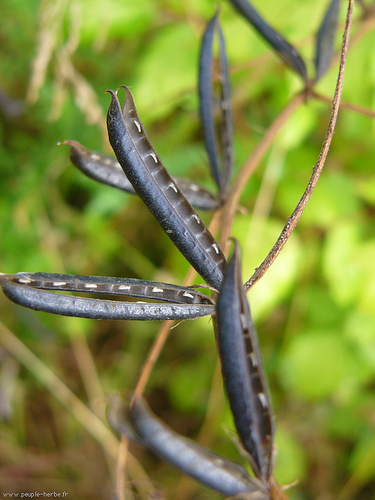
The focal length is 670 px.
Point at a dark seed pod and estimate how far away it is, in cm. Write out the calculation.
Position in the image: (245, 371)
Opposite edges: (237, 244), (264, 480)
Size in pixels = √((264 − 237)² + (480 − 244)²) = 238 px
True size ≈ 2.5 cm
Depth = focal length × true size ÷ size in pixels = 670 × 2.5 ÷ 238 = 7.0 cm
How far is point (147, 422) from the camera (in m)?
0.095
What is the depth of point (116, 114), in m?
0.070
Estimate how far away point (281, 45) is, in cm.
9.6
